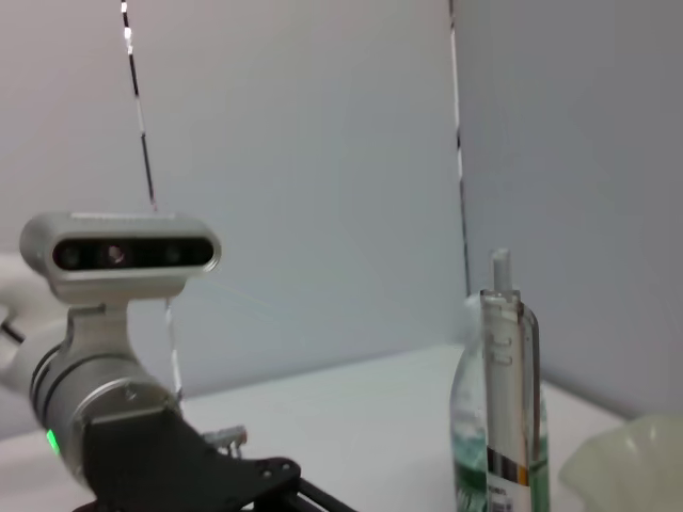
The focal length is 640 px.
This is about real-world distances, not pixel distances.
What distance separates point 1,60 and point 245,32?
0.875ft

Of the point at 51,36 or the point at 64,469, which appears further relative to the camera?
the point at 51,36

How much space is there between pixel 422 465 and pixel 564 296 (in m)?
0.255

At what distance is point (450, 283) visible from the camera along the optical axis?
0.893 meters

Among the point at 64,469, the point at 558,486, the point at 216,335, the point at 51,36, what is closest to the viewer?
the point at 558,486

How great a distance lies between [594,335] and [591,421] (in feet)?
0.293

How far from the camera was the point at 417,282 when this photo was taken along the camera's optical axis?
0.879 meters

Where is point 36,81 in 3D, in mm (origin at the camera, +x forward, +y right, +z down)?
(715, -341, -193)

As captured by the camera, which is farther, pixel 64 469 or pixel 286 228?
pixel 286 228

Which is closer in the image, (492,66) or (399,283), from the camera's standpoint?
(492,66)

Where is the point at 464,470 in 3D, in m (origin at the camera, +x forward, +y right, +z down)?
(0.398, 0.071, 0.130)

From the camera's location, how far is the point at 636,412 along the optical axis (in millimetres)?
624

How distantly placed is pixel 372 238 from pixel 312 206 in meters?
0.093

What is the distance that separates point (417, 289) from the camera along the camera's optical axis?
881 mm

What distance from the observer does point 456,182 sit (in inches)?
34.37

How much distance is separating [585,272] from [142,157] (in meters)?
0.509

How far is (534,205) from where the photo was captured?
2.390 ft

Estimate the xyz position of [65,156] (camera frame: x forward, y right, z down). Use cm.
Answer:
(73.4, -31.8, -11.4)

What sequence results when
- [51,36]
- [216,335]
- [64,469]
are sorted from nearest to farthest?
[64,469] < [51,36] < [216,335]

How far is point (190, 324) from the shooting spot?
2.633 ft

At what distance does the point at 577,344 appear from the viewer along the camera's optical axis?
0.691 m

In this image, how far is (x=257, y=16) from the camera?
0.770 meters

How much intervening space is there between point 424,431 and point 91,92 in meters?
0.518
